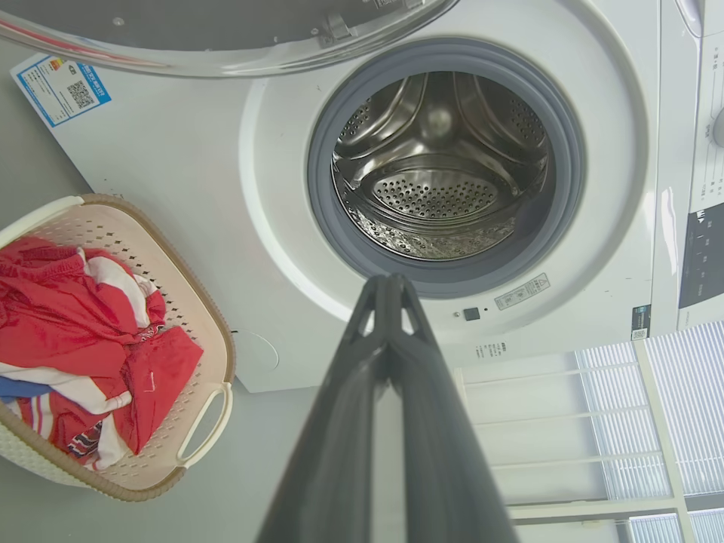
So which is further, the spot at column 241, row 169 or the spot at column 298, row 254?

Looks like the spot at column 298, row 254.

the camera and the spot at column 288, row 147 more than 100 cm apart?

Nope

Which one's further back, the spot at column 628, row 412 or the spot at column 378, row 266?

I'd go with the spot at column 628, row 412.

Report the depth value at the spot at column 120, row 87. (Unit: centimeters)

It's 44.4 cm away.

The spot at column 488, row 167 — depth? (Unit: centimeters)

Somewhere near 46.8 cm.

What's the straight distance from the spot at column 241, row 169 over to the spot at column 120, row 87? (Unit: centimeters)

I get 16.0 cm.

